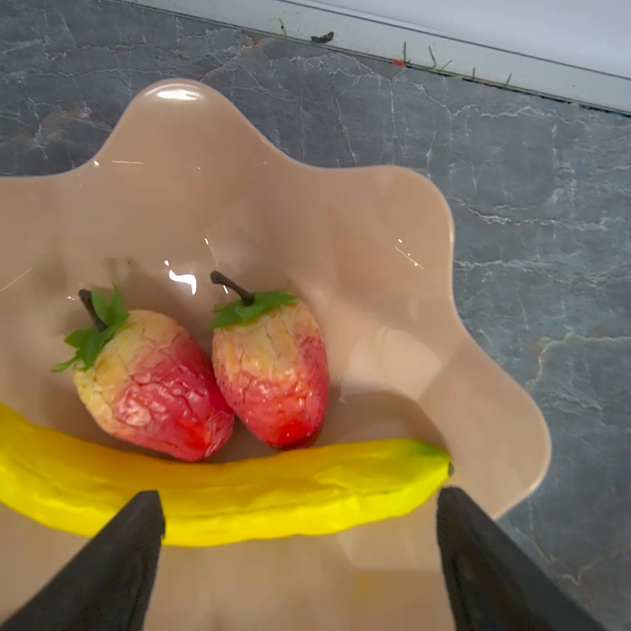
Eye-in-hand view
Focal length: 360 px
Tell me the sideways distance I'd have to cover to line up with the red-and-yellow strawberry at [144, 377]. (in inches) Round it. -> Left: 2 inches
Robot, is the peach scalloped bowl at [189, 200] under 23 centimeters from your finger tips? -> Yes
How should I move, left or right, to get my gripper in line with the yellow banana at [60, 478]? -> Left
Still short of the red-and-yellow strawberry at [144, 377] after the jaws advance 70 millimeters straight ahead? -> No
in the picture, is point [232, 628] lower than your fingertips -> Yes
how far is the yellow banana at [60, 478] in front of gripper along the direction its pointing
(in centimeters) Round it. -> 4 centimeters
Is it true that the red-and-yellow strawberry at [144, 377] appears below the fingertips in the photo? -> No
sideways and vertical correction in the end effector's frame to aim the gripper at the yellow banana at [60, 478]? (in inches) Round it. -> Left: 3 inches / down: 1 inch
